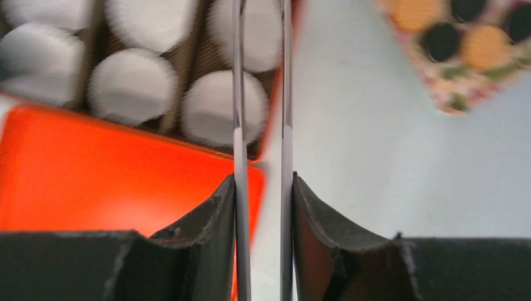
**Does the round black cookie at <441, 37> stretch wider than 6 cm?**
no

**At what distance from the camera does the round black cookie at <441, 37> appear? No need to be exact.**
Roughly 12 in.

